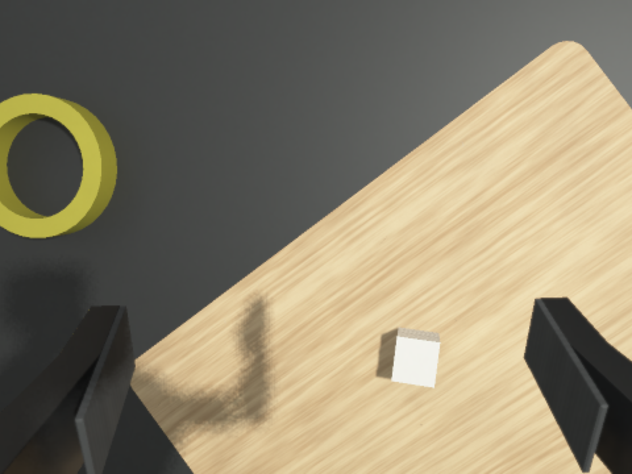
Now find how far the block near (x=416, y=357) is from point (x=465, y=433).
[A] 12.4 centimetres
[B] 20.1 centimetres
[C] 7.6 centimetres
[C]
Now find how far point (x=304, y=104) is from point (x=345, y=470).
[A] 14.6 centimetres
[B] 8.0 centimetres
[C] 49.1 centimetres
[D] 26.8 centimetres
[D]
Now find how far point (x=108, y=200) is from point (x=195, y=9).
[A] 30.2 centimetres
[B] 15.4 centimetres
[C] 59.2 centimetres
[B]
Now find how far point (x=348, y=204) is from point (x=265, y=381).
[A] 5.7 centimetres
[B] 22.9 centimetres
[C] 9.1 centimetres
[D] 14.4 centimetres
[D]
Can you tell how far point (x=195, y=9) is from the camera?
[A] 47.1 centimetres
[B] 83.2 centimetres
[A]
